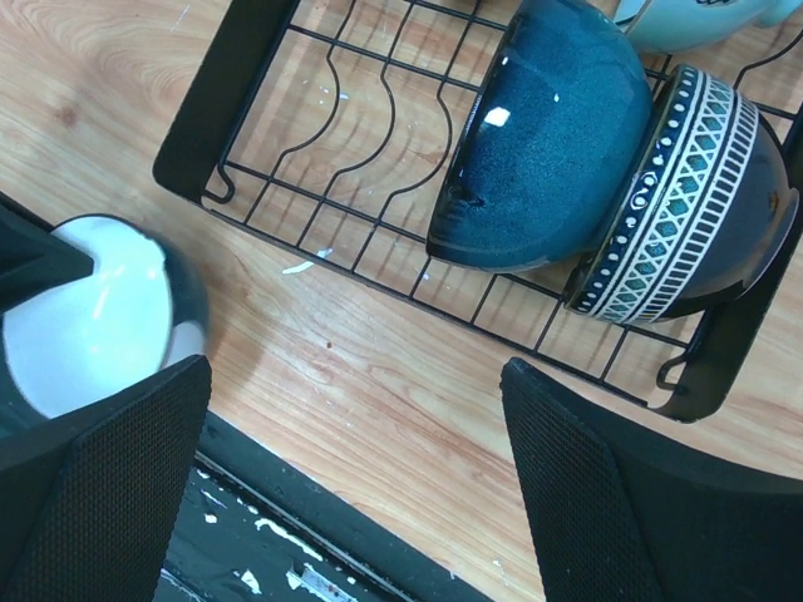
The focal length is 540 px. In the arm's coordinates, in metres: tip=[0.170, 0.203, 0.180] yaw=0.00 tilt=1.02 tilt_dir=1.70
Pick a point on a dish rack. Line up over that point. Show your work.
Dish rack: pixel (315, 212)
Going straight down, the gripper lands at: (424, 370)
Error right in the picture ≈ -0.061 m
Error up in the picture ≈ 0.092 m
Picture right, in the arm's axes = (cos(yaw), sin(yaw)) = (cos(0.00), sin(0.00)) = (1.000, 0.000)
Picture up, in the arm's axes = (-sin(yaw), cos(yaw)) = (0.000, 1.000)
Move = error right × picture right + error up × picture up = -0.061 × (1.000, 0.000) + 0.092 × (0.000, 1.000) = (-0.061, 0.092) m
Goal = tip + move = (0.170, 0.203) + (-0.061, 0.092) = (0.109, 0.295) m
Distance to move = √((-0.061)² + 0.092²) = 0.110 m
Lined up to begin with (within 0.02 m)? 0.110 ≥ 0.02, so no
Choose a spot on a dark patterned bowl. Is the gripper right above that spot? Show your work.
Dark patterned bowl: pixel (699, 228)
Going straight down, the gripper lands at: (424, 370)
Error right in the picture ≈ 0.110 m
Error up in the picture ≈ 0.048 m
Picture right, in the arm's axes = (cos(yaw), sin(yaw)) = (cos(0.00), sin(0.00)) = (1.000, 0.000)
Picture up, in the arm's axes = (-sin(yaw), cos(yaw)) = (0.000, 1.000)
Move = error right × picture right + error up × picture up = 0.110 × (1.000, 0.000) + 0.048 × (0.000, 1.000) = (0.110, 0.048) m
Goal = tip + move = (0.170, 0.203) + (0.110, 0.048) = (0.280, 0.251) m
Distance to move = √(0.110² + 0.048²) = 0.120 m
Lined up (within 0.02 m)? 0.120 ≥ 0.02, so no
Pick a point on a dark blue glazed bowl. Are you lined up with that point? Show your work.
Dark blue glazed bowl: pixel (558, 118)
Going straight down, the gripper lands at: (424, 370)
Error right in the picture ≈ 0.062 m
Error up in the picture ≈ 0.084 m
Picture right, in the arm's axes = (cos(yaw), sin(yaw)) = (cos(0.00), sin(0.00)) = (1.000, 0.000)
Picture up, in the arm's axes = (-sin(yaw), cos(yaw)) = (0.000, 1.000)
Move = error right × picture right + error up × picture up = 0.062 × (1.000, 0.000) + 0.084 × (0.000, 1.000) = (0.062, 0.084) m
Goal = tip + move = (0.170, 0.203) + (0.062, 0.084) = (0.232, 0.287) m
Distance to move = √(0.062² + 0.084²) = 0.104 m
Lined up (within 0.02 m)? 0.104 ≥ 0.02, so no
